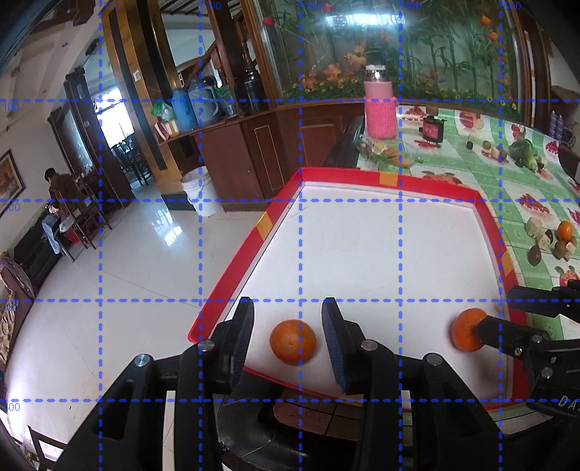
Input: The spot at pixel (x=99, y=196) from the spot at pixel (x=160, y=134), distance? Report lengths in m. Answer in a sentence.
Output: That's roughly 2.297 metres.
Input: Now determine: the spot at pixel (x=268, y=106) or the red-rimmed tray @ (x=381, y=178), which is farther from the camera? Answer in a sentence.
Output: It would be the spot at pixel (x=268, y=106).
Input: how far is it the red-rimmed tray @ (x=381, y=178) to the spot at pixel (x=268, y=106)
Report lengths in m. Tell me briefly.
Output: About 1.305 metres.
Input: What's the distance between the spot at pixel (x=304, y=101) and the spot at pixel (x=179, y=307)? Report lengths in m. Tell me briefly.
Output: Around 1.474 metres.
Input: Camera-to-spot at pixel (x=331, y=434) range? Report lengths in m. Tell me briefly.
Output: Roughly 0.104 metres from the viewpoint.
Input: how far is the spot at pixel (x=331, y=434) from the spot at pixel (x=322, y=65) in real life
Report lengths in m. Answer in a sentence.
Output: I'd say 1.518 metres.
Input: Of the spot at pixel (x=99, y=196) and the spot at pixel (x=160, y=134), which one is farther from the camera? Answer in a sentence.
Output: The spot at pixel (x=99, y=196) sits farther back.
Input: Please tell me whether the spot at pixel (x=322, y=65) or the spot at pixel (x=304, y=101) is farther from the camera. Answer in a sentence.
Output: The farther one is the spot at pixel (x=304, y=101).
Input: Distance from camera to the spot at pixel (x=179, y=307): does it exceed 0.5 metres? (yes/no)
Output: Yes
